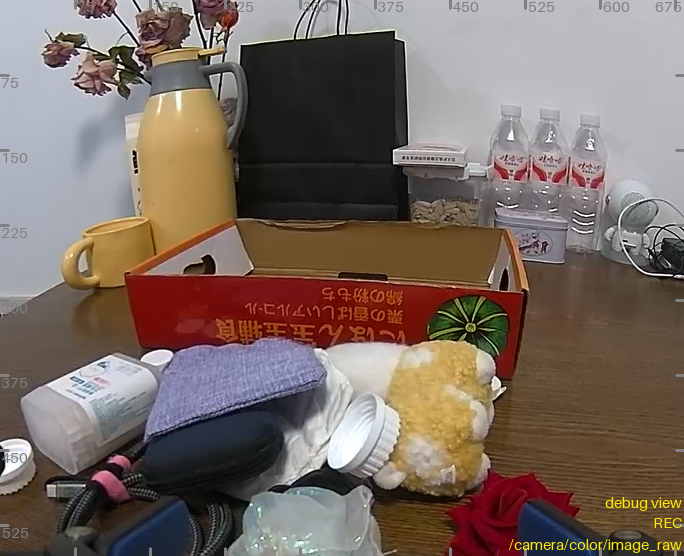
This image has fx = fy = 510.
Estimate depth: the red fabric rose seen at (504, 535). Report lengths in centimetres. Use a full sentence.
The camera depth at the red fabric rose seen at (504, 535) is 17.8 cm.
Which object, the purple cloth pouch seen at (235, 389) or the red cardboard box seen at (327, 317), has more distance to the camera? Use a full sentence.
As for the purple cloth pouch seen at (235, 389) and the red cardboard box seen at (327, 317), the farther away is the red cardboard box.
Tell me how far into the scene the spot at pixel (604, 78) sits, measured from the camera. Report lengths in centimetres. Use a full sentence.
From the lens, the spot at pixel (604, 78) is about 69.6 cm away.
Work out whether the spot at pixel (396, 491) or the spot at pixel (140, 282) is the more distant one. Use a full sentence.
Of the two, the spot at pixel (396, 491) and the spot at pixel (140, 282), the farther is the spot at pixel (140, 282).
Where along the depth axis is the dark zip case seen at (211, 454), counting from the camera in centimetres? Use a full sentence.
Relative to the camera, the dark zip case seen at (211, 454) sits at a depth of 21.1 cm.
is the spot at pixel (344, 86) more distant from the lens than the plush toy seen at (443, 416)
yes
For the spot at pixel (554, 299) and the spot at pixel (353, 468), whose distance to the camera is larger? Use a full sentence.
In this photo, of the spot at pixel (554, 299) and the spot at pixel (353, 468), the more distant one is the spot at pixel (554, 299).
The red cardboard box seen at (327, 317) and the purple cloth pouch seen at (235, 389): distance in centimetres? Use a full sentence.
In the real scene, the red cardboard box seen at (327, 317) and the purple cloth pouch seen at (235, 389) are separated by 13.9 cm, point to point.
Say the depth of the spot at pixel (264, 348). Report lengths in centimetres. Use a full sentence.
The spot at pixel (264, 348) lies at roughly 30.9 cm from the camera.
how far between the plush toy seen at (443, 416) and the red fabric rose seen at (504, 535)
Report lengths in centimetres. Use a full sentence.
The distance separating the plush toy seen at (443, 416) and the red fabric rose seen at (504, 535) is roughly 6.5 cm.
